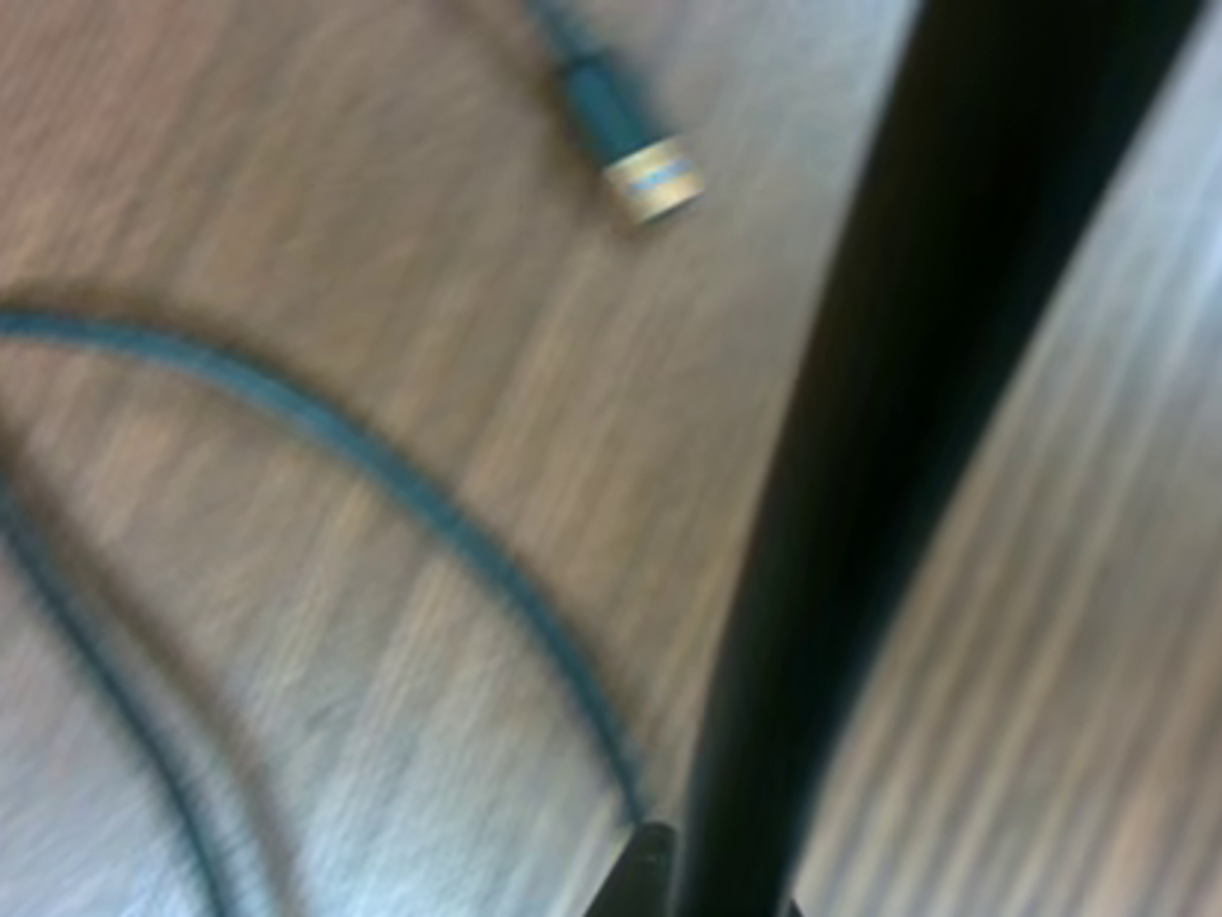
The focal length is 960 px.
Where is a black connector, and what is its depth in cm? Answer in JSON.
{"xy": [640, 161], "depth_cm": 17.5}
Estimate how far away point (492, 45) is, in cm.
18.3
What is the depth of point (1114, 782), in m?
0.188
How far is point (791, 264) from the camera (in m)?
0.186
